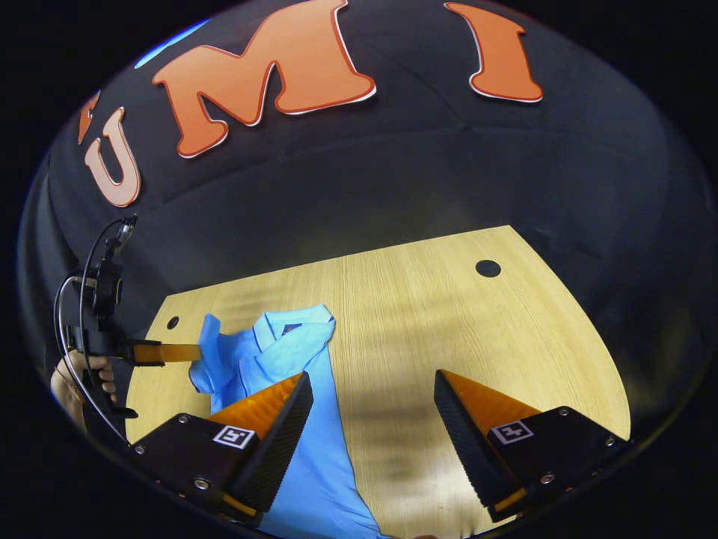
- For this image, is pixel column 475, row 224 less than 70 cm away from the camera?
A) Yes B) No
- A
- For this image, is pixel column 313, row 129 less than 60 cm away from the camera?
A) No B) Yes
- B
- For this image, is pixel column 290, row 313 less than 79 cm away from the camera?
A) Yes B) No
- A
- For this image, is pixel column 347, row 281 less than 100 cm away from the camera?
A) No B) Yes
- B
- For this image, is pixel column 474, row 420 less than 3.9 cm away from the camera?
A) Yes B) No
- B
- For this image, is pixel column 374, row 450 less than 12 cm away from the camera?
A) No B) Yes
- A
